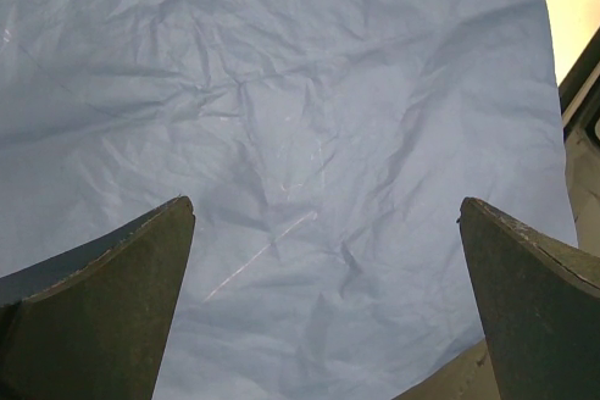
Q: Along the direction of approach, how far does the blue paper sheet seen at column 294, row 42 lie ahead of the tips? Measure in cm. Leave out the unit.
A: 18.1
Q: side-to-side offset of the blue paper sheet seen at column 294, row 42 from fingertips
Measure in cm. Leave out the unit. Positive means right.
A: -2.3
